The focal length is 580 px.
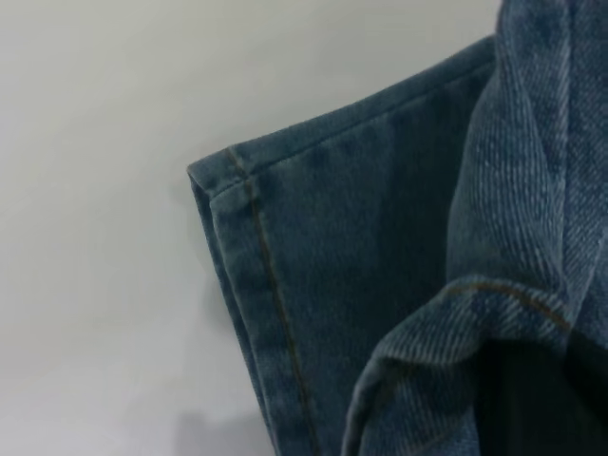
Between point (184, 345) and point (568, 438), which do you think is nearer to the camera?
point (568, 438)

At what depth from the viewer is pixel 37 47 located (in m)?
0.25

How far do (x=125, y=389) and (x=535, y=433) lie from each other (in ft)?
0.57

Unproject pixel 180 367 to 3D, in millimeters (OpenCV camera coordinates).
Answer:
(-50, 51, 223)

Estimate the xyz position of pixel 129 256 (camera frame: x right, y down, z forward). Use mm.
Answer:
(-72, 9, 231)

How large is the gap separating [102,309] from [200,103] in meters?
0.09

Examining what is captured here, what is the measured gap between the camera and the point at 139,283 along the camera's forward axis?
229mm

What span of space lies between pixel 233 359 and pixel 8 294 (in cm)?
9.0

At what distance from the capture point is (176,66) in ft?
0.82

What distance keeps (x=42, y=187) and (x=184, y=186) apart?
56mm

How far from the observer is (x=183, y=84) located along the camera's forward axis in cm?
24.8

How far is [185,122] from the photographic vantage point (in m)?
0.24

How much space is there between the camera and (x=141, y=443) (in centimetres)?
21.7

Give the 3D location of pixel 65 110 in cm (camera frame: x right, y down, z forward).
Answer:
(-10.2, -5.2, 24.4)

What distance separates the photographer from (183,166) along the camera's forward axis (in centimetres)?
24.0

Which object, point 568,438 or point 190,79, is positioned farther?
point 190,79

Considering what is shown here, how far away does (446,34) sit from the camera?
25.7 centimetres

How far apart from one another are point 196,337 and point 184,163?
0.07 meters

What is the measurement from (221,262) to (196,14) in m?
0.11

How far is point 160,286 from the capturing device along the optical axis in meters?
0.23
